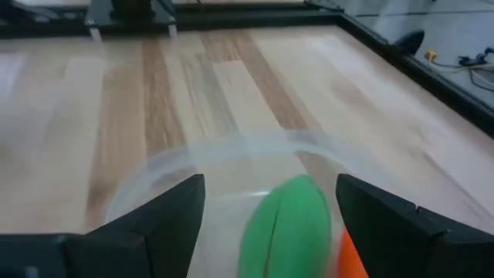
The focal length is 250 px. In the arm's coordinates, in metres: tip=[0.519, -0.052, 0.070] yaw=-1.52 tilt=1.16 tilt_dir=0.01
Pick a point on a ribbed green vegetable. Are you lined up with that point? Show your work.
Ribbed green vegetable: pixel (287, 235)
Spot straight below the gripper: (259, 227)
Gap right in the picture: about 0.015 m
Gap up in the picture: about -0.006 m
Picture right, in the arm's axes = (cos(yaw), sin(yaw)) = (cos(-1.52), sin(-1.52)) = (0.051, -0.999)
Picture up, in the arm's axes = (-sin(yaw), cos(yaw)) = (0.999, 0.051)
Move = gap right * picture right + gap up * picture up = 0.015 * (0.051, -0.999) + (-0.006) * (0.999, 0.051) = (-0.005, -0.015) m
New position = tip + move = (0.519, -0.052) + (-0.005, -0.015) = (0.514, -0.067) m
Distance to move = sqrt((-0.005)^2 + (-0.015)^2) = 0.016 m
Lined up (within 0.02 m)? 0.016 < 0.02, so yes
